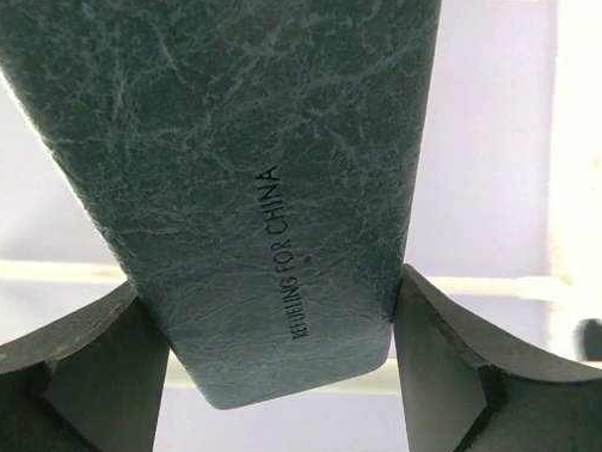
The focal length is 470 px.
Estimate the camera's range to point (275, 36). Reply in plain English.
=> That's 0.066m.
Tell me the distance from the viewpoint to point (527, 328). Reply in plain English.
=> Somewhere near 0.731m.
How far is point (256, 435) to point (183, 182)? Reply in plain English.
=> Roughly 0.767m in a straight line.
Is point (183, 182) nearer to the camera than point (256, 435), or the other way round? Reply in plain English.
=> Point (183, 182) is closer.
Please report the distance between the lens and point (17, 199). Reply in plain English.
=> Looks like 0.682m.
